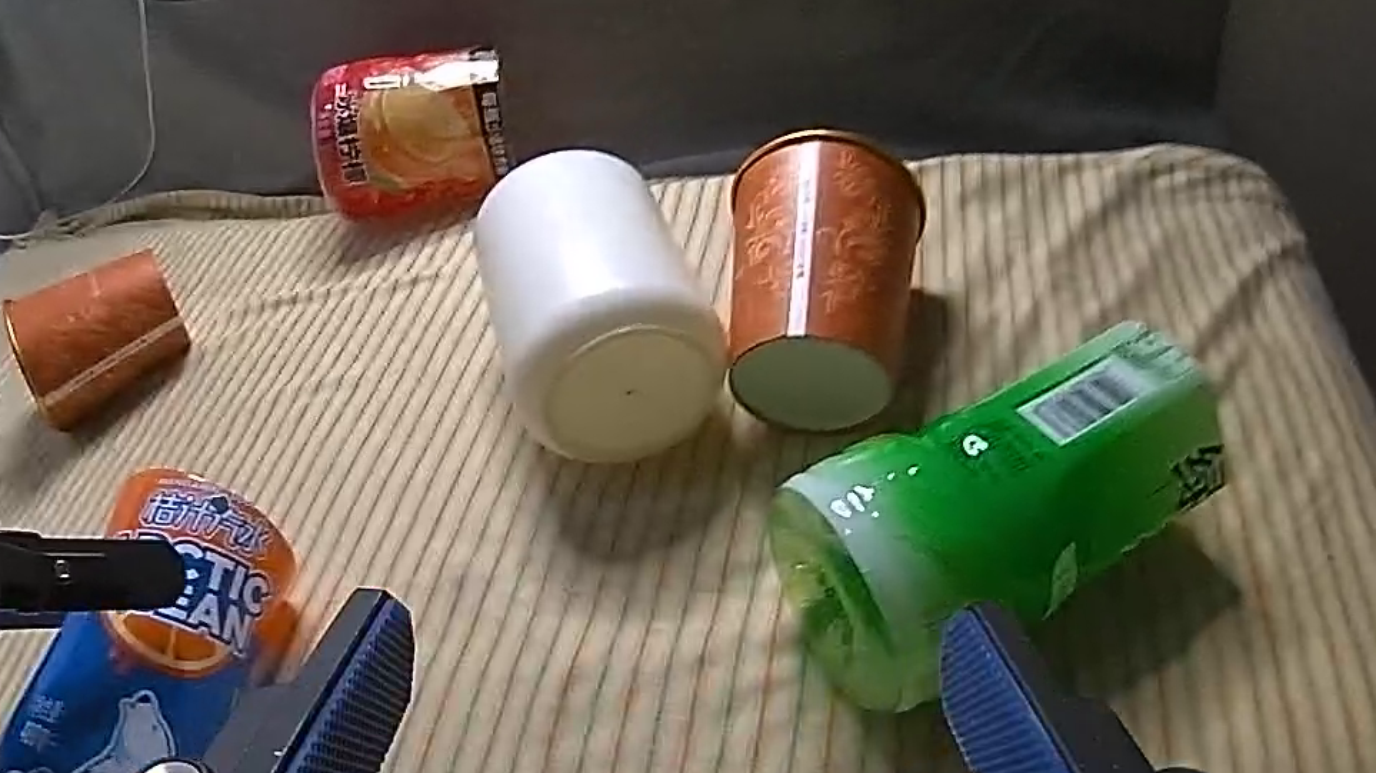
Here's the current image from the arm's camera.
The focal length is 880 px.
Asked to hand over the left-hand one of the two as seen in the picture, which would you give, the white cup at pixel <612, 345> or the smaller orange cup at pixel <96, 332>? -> the smaller orange cup
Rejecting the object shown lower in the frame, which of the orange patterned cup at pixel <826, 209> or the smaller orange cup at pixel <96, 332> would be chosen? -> the orange patterned cup
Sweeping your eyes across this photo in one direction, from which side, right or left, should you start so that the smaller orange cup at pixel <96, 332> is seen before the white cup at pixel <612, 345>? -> left
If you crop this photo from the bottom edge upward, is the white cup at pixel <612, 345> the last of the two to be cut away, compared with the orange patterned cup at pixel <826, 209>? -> no
